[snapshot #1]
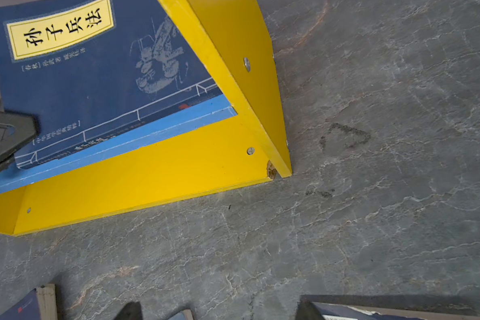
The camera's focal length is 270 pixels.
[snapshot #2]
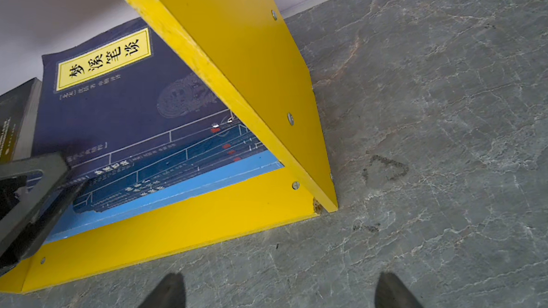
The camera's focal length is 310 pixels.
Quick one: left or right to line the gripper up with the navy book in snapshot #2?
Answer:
left
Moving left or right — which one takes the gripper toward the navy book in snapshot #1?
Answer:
left
